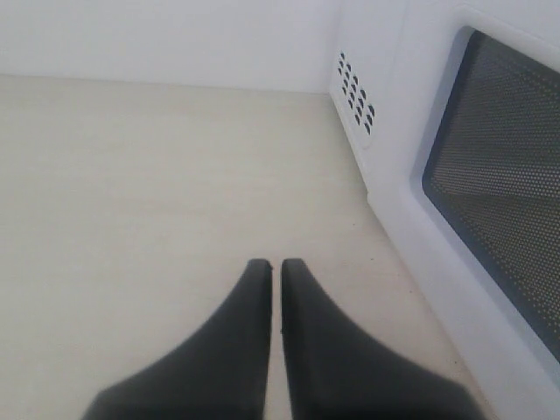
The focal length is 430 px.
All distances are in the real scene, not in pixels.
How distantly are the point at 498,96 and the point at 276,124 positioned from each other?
1.186 ft

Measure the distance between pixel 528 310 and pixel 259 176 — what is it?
299mm

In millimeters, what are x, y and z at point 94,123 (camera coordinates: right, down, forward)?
(-235, -85, 554)

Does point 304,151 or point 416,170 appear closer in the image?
point 416,170

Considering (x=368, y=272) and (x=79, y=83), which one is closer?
(x=368, y=272)

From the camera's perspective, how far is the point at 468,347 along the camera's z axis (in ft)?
0.987

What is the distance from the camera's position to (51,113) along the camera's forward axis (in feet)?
1.864

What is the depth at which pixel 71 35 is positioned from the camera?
0.607 metres

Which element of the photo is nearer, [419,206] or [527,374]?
[527,374]

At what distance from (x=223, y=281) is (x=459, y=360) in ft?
0.613

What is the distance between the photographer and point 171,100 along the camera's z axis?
2.071ft

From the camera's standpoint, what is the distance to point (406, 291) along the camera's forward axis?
362 mm

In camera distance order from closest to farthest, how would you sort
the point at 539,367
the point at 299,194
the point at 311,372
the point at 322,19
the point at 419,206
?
the point at 311,372, the point at 539,367, the point at 419,206, the point at 299,194, the point at 322,19

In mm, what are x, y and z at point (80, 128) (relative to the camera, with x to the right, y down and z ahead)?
(-246, -78, 542)

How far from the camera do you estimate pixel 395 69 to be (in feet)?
1.256

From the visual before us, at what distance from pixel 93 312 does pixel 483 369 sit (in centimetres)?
27.5

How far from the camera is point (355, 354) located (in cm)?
6.6

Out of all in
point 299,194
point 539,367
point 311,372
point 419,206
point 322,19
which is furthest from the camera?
point 322,19

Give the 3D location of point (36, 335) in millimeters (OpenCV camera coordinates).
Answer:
(-167, 100, 301)

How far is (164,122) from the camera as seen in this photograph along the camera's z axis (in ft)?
1.883

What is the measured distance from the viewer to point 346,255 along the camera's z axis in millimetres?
394

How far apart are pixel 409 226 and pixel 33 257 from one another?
313 mm

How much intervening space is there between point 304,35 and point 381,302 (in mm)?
412
